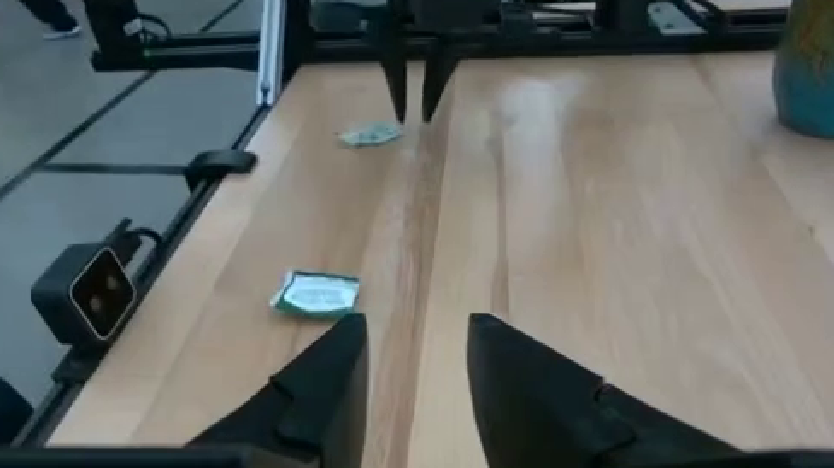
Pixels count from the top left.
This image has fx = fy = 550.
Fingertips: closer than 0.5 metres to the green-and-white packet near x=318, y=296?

Yes

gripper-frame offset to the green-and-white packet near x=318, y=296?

Left by 0.037 metres, down by 0.094 metres and forward by 0.210 metres

